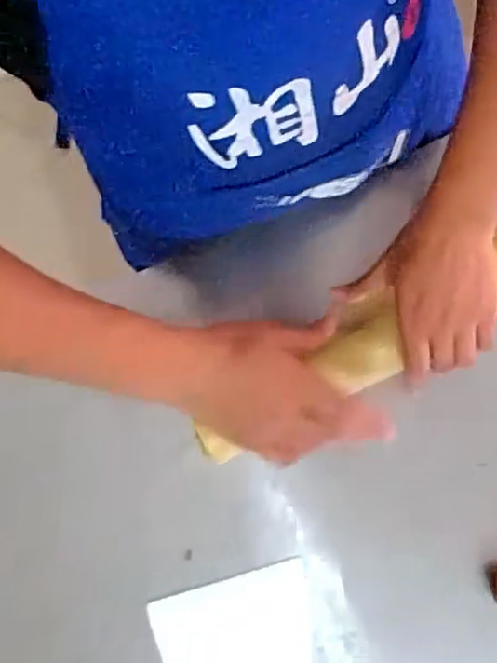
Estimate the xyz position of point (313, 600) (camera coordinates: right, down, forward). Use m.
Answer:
(0.062, 0.227, 0.593)

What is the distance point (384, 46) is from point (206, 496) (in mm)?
429

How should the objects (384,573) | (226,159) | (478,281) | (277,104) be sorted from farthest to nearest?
(384,573) → (478,281) → (226,159) → (277,104)

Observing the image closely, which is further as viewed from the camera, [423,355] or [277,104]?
[423,355]

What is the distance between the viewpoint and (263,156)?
0.440 metres

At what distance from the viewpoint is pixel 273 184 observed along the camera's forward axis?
0.490 meters

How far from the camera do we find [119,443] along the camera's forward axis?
0.636m

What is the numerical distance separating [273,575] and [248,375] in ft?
0.647

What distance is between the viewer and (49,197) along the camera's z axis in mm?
1642

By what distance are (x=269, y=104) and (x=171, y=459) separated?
36.7cm

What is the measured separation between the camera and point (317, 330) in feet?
1.783

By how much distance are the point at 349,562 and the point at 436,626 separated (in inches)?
3.61

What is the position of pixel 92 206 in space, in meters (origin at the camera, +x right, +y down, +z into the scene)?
(-0.401, -0.344, 1.685)

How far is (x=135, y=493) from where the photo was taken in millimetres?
627

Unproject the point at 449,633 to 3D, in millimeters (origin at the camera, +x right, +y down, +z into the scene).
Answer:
(181, 257, 581)

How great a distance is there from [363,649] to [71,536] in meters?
0.274

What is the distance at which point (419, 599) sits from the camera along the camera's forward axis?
23.16 inches

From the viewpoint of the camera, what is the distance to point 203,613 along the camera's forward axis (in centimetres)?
59.6

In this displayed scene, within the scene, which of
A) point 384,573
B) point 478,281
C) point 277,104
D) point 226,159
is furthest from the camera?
point 384,573

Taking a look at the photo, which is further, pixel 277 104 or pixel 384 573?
pixel 384 573

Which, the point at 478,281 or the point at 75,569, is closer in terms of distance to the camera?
the point at 478,281

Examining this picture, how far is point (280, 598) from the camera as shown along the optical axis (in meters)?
0.594

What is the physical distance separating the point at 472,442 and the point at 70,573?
0.377 m
